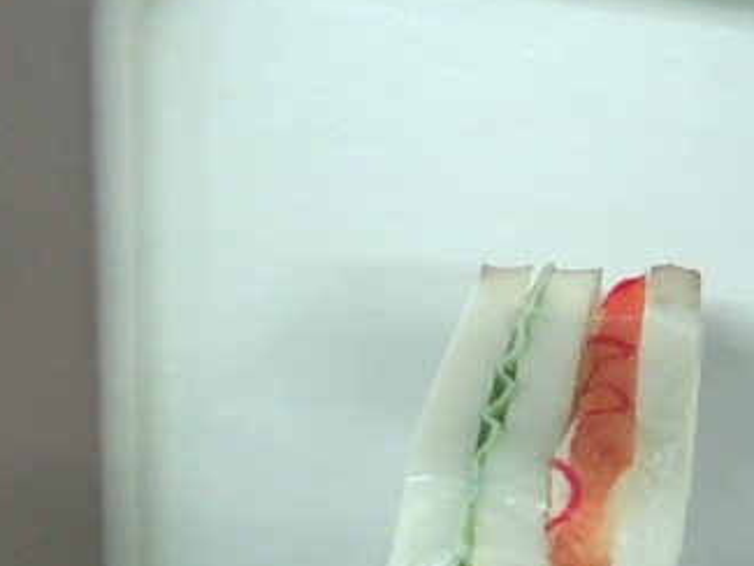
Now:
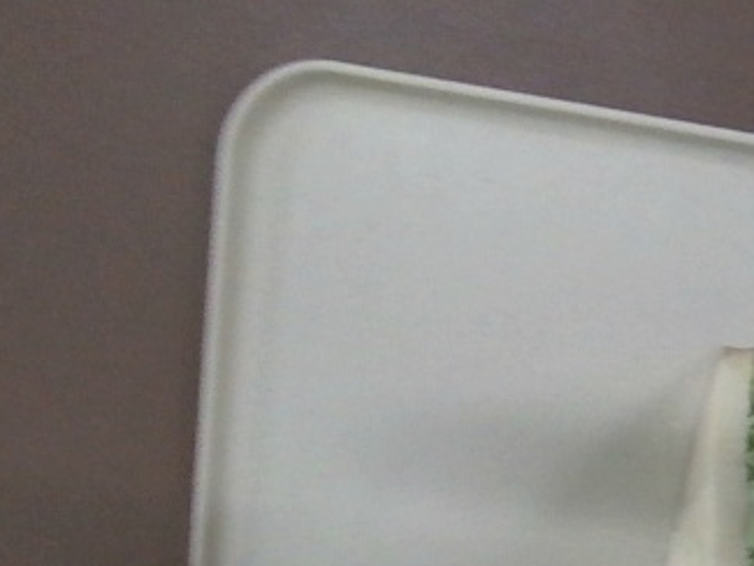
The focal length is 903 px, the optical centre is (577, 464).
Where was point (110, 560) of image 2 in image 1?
[18, 554]
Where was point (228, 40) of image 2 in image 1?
out of view
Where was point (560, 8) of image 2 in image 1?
out of view
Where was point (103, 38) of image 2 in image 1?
out of view
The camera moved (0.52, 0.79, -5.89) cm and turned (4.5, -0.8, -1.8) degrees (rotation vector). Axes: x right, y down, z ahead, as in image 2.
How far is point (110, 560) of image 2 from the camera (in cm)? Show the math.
In image 1: (18, 554)
Lens distortion: small
With the camera's turn undone = (18, 554) rotated by (-4.5, 0.8, 1.8) degrees = (26, 608)
Parallax in x = 26 - 110 = -84 px
Pixels from centre = 26 - 577 = -551 px
Depth = (focal length * move right - pixels from centre * move ahead) / parallax = (903 * 0.52 - (-551) * (-5.89)) / (-84) = (469.56 - 3245.39) / (-84) = -2775.83 / (-84) = 33.0 cm
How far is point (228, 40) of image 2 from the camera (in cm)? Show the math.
In image 1: out of view, so can't triangulate
Depth ~ 28.8 cm
